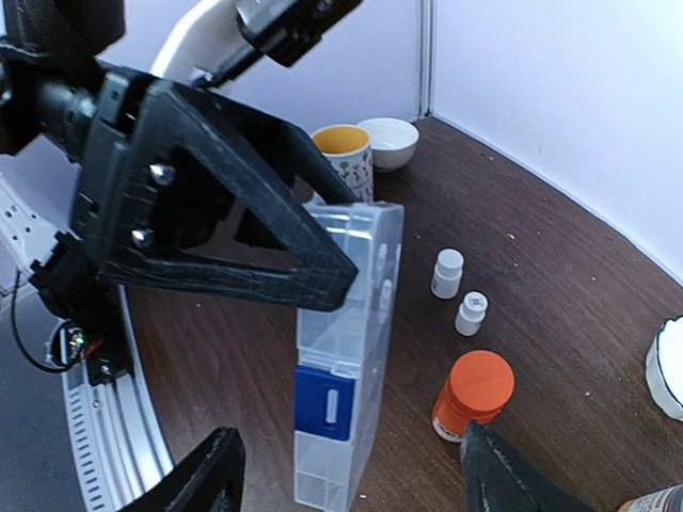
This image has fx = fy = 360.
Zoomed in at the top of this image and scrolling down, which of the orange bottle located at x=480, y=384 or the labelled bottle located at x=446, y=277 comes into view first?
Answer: the labelled bottle
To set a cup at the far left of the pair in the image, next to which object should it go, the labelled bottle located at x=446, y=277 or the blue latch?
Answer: the blue latch
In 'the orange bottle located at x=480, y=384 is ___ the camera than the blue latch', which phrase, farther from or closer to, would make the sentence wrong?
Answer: closer to
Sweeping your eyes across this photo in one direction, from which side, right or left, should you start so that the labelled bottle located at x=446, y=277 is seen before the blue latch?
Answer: right
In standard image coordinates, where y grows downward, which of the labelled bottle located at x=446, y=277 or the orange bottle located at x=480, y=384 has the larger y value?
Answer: the orange bottle
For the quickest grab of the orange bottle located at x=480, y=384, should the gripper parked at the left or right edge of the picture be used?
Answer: right
